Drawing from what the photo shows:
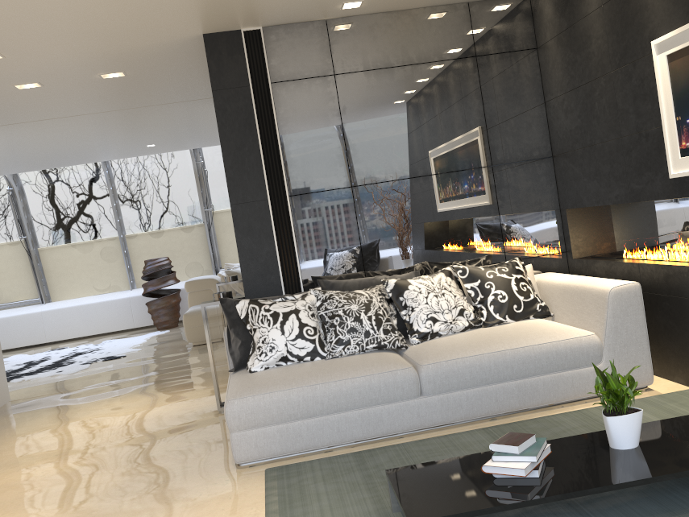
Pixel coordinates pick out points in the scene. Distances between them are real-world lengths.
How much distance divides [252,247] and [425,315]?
1484 millimetres

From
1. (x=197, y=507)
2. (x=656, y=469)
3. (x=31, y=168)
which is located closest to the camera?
(x=656, y=469)

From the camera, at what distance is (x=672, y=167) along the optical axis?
13.7ft

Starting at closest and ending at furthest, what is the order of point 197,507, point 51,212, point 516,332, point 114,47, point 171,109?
point 197,507
point 516,332
point 114,47
point 171,109
point 51,212

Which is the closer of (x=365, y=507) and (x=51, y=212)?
(x=365, y=507)

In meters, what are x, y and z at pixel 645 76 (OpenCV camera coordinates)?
(1.82, -1.10, 4.33)

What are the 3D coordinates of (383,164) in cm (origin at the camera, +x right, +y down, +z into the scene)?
(30, -74, 560)

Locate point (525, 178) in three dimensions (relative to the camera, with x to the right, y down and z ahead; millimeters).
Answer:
(1449, -644, 5750)

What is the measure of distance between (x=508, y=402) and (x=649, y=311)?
1.20 meters

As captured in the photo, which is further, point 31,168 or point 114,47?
point 31,168

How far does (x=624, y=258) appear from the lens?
16.9 ft

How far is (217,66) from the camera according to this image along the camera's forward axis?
541 cm

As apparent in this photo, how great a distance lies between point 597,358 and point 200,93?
492 cm

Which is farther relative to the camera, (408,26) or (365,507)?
(408,26)

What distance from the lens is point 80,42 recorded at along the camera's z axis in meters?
5.12

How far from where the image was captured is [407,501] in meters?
2.83

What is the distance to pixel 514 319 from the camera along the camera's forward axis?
4985mm

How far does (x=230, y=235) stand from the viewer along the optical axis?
1325 cm

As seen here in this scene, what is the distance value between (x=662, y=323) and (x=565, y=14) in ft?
7.57

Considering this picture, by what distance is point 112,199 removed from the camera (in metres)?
12.5

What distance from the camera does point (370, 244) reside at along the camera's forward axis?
560 cm

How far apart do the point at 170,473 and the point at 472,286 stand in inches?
94.2

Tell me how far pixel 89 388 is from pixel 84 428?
1.92 meters
